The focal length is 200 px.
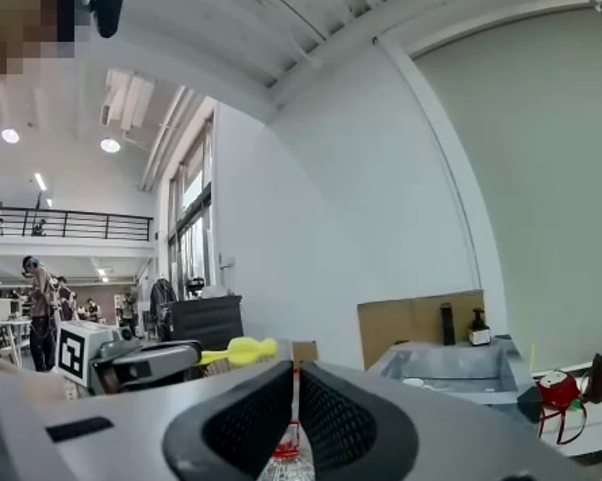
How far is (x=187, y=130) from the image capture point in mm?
4066

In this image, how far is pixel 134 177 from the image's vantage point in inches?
216.00

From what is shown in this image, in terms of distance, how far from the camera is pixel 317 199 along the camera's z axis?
1.37 metres

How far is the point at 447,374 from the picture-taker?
0.60 metres

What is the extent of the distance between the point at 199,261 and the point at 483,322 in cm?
365.2

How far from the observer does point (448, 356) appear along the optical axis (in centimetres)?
62.1

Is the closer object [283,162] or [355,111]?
[355,111]

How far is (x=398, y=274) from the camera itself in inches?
37.77

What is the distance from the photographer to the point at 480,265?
697 mm

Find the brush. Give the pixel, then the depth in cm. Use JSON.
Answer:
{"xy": [241, 351], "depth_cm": 20.7}

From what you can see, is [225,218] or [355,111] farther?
[225,218]

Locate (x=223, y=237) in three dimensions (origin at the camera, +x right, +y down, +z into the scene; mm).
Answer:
(-866, -48, 2213)

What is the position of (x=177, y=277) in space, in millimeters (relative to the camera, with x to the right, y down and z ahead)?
(-2867, 814, 4244)

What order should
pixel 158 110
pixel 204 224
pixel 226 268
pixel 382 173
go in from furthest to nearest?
pixel 158 110 > pixel 204 224 > pixel 226 268 > pixel 382 173

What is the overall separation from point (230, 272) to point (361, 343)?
1517 millimetres

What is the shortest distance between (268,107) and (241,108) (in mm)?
238

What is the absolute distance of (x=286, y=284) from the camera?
1.48 meters

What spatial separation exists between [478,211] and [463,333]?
529 millimetres
